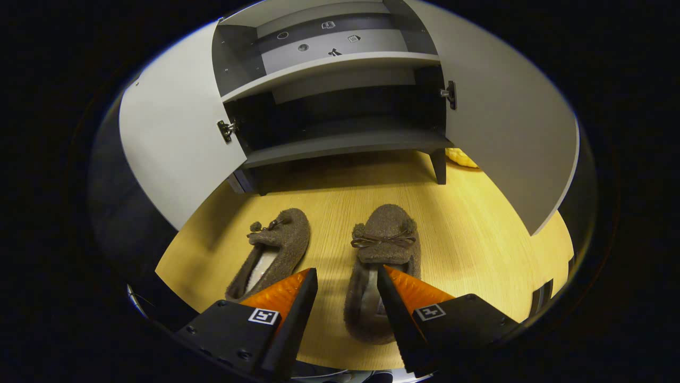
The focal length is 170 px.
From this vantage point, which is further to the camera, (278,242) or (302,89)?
(302,89)

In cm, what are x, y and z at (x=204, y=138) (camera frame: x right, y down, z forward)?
(-28.0, -13.4, 24.1)

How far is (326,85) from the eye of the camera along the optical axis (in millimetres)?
467

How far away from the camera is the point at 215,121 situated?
260 millimetres

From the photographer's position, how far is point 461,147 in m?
0.21

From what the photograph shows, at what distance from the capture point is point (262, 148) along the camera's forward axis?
0.42 meters

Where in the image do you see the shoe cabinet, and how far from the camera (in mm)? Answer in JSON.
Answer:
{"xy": [340, 141], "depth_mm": 346}

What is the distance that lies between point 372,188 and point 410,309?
13.09 inches

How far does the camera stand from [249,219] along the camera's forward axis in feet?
1.25

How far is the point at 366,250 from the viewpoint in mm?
186

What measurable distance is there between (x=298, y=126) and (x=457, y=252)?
2.085 ft

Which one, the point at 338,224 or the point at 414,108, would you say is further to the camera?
the point at 414,108

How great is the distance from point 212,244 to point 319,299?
12.99 inches

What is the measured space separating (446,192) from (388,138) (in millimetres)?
181

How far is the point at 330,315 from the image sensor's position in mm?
177

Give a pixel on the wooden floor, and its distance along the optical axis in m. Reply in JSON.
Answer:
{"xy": [478, 240], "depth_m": 0.206}

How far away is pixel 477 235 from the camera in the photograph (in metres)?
0.21

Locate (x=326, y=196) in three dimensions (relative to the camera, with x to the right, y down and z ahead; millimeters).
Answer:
(-34, 0, 398)

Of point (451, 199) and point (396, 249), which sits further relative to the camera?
point (451, 199)
